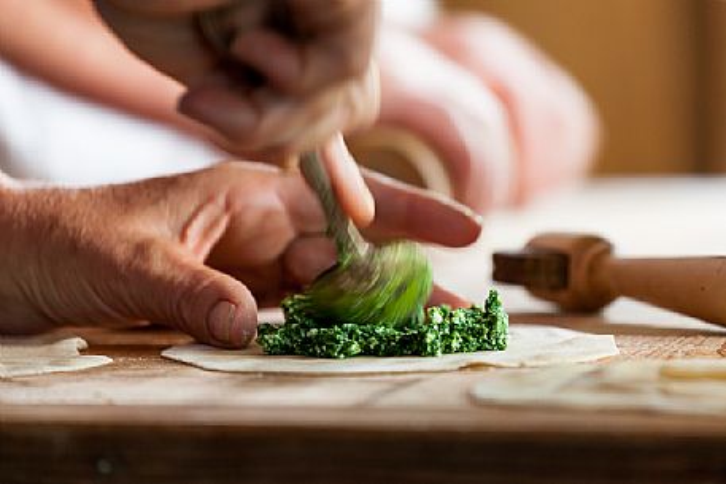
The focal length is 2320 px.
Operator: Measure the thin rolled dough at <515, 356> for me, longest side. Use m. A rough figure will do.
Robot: 0.15m
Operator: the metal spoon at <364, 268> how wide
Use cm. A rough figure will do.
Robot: 4cm
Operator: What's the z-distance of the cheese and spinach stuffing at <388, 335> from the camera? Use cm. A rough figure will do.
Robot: 77cm
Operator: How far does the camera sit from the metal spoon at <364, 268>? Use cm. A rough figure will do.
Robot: 78cm
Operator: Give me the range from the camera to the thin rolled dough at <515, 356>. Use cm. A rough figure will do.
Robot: 77cm
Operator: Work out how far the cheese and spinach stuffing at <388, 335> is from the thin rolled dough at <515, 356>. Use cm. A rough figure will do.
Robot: 4cm
